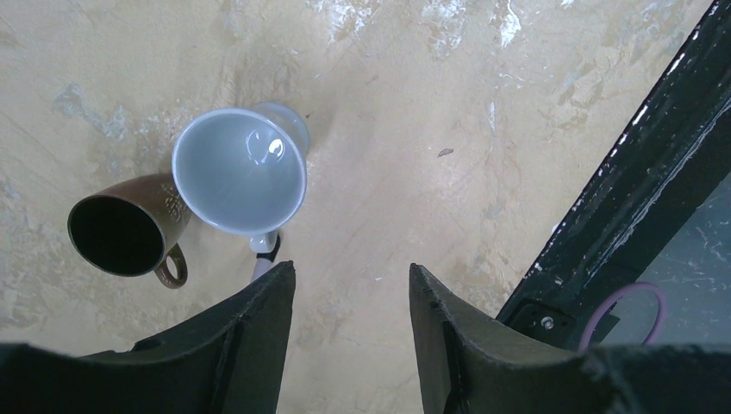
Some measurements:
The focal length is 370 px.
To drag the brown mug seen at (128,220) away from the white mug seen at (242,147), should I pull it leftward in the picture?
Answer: Yes
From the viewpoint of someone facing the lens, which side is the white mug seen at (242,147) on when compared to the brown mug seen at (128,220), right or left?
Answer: Left
